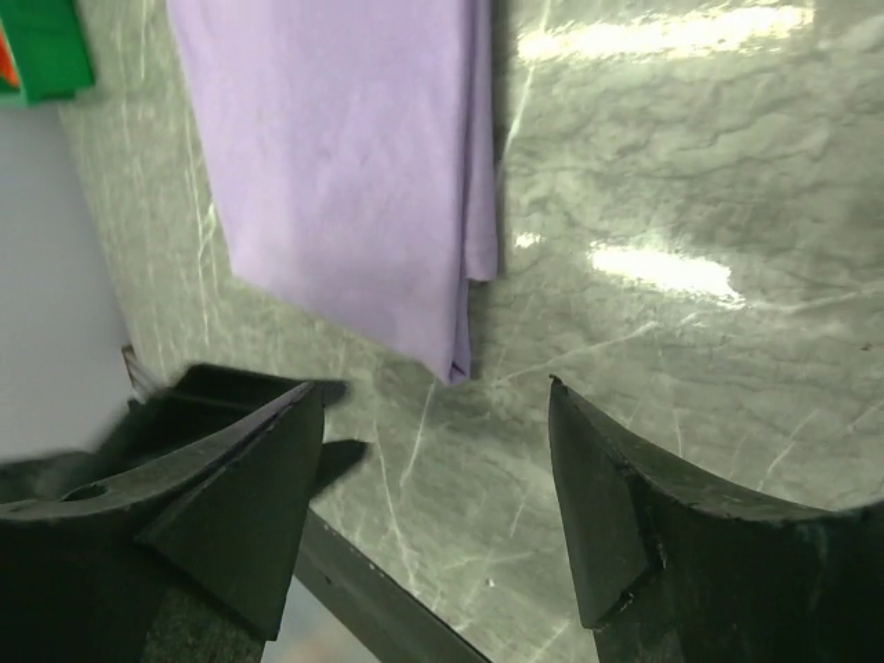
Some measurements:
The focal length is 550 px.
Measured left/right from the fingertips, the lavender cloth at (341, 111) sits 5 centimetres to the left.
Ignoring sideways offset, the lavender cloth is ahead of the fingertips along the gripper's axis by 16 centimetres.
